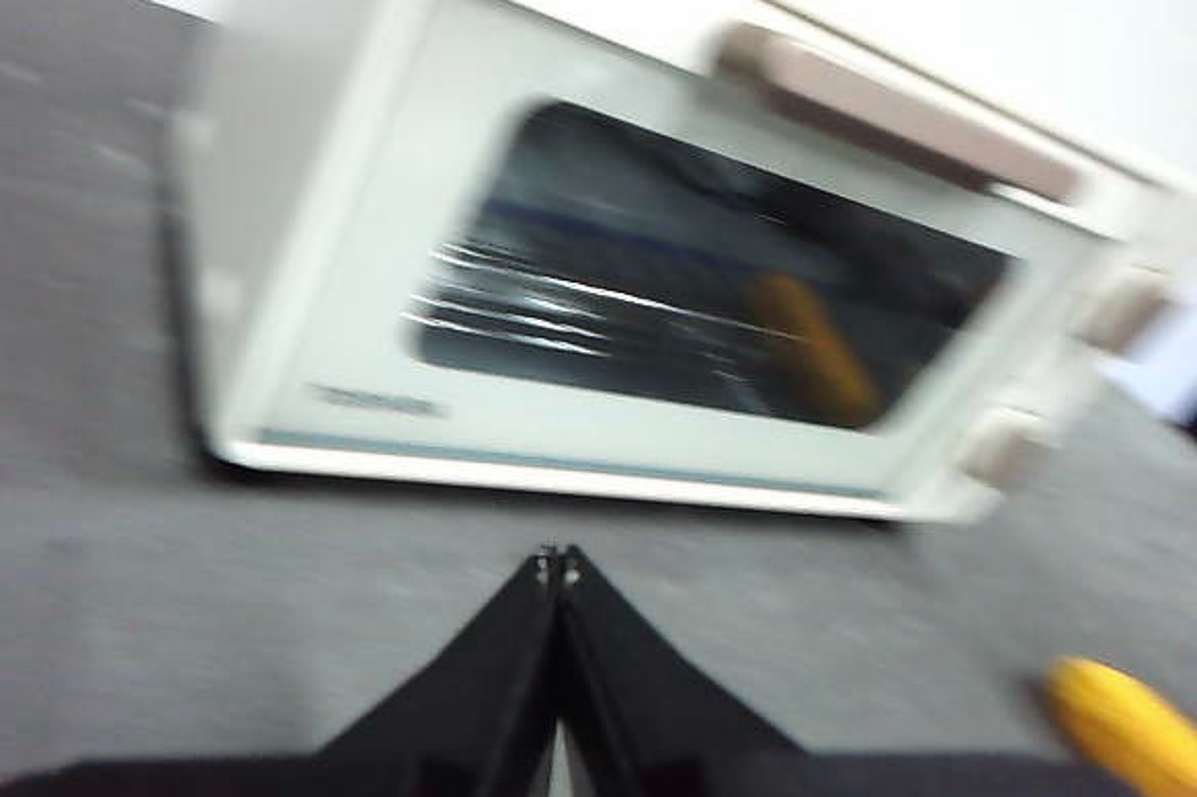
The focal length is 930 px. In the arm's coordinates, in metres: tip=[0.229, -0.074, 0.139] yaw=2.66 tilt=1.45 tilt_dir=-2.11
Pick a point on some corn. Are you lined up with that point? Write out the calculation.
Corn: pixel (1134, 734)
Where the gripper would land if lowered vertically: below the picture
Offset right in the picture ~ 0.300 m
Offset up in the picture ~ 0.170 m
Picture right, in the arm's axes = (cos(yaw), sin(yaw)) = (cos(2.66), sin(2.66)) = (-0.886, 0.463)
Picture up, in the arm's axes = (-sin(yaw), cos(yaw)) = (-0.463, -0.886)
Move = offset right * picture right + offset up * picture up = 0.300 * (-0.886, 0.463) + 0.170 * (-0.463, -0.886) = (-0.345, -0.012) m
Target = tip + move = (0.229, -0.074) + (-0.345, -0.012) = (-0.116, -0.086) m
Distance to move = sqrt((-0.345)**2 + (-0.012)**2) = 0.345 m
Lined up (within 0.02 m)? 0.345 >= 0.02, so no
